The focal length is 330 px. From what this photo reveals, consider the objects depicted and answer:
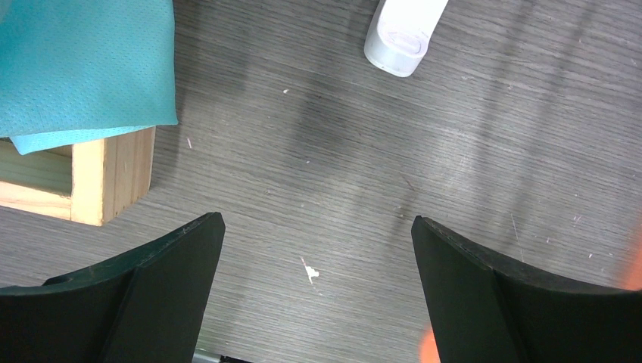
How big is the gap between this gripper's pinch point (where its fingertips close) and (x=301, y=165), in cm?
6.8

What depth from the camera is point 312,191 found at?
0.215 m

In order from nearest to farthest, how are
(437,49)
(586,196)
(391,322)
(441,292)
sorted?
(441,292) < (437,49) < (586,196) < (391,322)

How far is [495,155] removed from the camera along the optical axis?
8.05 inches

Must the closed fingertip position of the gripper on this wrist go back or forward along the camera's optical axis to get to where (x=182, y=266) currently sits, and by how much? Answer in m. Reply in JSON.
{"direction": "back", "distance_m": 0.042}

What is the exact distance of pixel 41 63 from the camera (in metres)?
0.108

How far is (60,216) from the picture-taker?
0.166 m

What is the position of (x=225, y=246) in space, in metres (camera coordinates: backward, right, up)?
(-0.231, -0.068, -0.045)

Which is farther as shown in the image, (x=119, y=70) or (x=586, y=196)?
(x=586, y=196)

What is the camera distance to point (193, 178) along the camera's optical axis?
0.700 ft

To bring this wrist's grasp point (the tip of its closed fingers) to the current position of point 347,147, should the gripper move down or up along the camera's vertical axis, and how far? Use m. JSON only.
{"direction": "up", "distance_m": 0.041}

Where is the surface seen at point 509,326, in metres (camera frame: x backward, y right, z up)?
(-0.072, 0.042, -0.032)

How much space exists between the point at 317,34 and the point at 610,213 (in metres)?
0.224

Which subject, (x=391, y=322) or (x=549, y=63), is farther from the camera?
(x=391, y=322)

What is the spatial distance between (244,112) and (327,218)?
0.087 metres

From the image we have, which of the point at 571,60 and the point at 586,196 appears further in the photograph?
the point at 586,196

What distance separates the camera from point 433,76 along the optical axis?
189 mm

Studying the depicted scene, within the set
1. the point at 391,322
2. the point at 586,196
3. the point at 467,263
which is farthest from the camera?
the point at 391,322

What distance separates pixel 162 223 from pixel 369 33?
0.591 ft

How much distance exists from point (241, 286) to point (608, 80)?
269 millimetres

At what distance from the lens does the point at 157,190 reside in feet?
0.710

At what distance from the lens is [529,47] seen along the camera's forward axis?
183 mm

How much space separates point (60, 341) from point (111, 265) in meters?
0.030

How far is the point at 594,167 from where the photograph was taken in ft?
0.674

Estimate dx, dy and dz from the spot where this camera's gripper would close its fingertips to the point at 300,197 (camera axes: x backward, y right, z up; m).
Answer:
(-0.067, -0.011, 0.009)

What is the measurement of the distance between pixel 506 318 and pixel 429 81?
5.90 inches

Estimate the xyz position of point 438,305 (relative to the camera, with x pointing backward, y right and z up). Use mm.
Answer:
(-115, 41, -43)
